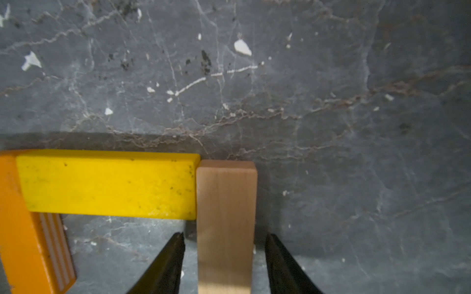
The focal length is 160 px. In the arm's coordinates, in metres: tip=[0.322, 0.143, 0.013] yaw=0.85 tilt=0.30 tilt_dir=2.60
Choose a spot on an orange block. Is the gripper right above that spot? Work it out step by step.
Orange block: at (35, 253)
Spot straight below the gripper: (228, 240)
Gap right in the image ~ -0.109 m
Gap up in the image ~ -0.006 m
Image right, in the arm's axes = (cos(yaw), sin(yaw)) = (cos(0.85), sin(0.85)) = (0.660, 0.751)
Image up, in the arm's axes = (-sin(yaw), cos(yaw)) = (-0.751, 0.660)
Move = gap right * image right + gap up * image up = -0.109 * (0.660, 0.751) + (-0.006) * (-0.751, 0.660) = (-0.067, -0.086) m
Goal = tip + move = (0.322, 0.143) + (-0.067, -0.086) = (0.255, 0.057) m
Distance to move = sqrt((-0.067)**2 + (-0.086)**2) = 0.109 m
Lined up (within 0.02 m)? 0.109 >= 0.02, so no
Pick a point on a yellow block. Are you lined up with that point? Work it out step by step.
Yellow block: at (76, 182)
Spot straight below the gripper: (228, 240)
Gap right in the image ~ -0.076 m
Gap up in the image ~ 0.036 m
Image right, in the arm's axes = (cos(yaw), sin(yaw)) = (cos(0.85), sin(0.85)) = (0.660, 0.751)
Image up, in the arm's axes = (-sin(yaw), cos(yaw)) = (-0.751, 0.660)
Move = gap right * image right + gap up * image up = -0.076 * (0.660, 0.751) + 0.036 * (-0.751, 0.660) = (-0.077, -0.033) m
Goal = tip + move = (0.322, 0.143) + (-0.077, -0.033) = (0.245, 0.110) m
Distance to move = sqrt((-0.077)**2 + (-0.033)**2) = 0.084 m
Lined up (within 0.02 m)? 0.084 >= 0.02, so no
